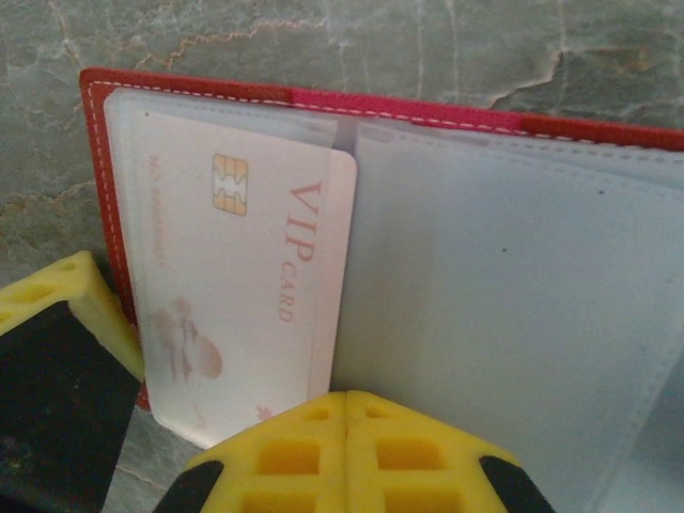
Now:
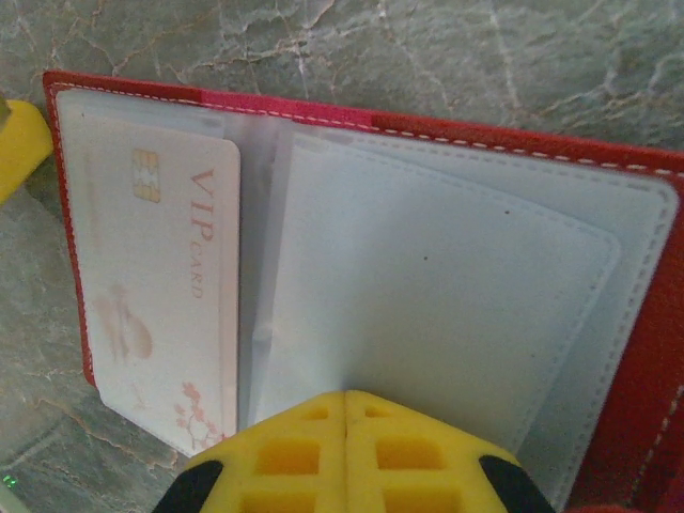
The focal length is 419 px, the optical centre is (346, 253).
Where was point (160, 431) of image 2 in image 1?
hidden
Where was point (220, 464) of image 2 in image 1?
on the gripper
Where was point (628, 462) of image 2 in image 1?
out of view
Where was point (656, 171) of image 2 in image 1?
out of view
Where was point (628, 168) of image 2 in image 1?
out of view
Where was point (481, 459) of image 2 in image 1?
on the gripper
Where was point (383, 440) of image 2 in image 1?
on the gripper
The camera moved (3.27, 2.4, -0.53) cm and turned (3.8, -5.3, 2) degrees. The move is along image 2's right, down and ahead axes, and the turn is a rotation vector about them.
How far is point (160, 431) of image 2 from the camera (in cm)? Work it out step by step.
Match in image 1: hidden, so can't triangulate
Depth ~ 13.4 cm
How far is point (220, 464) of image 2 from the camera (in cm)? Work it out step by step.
Match in image 1: it moves with the camera, so can't triangulate
Depth ~ 6.3 cm
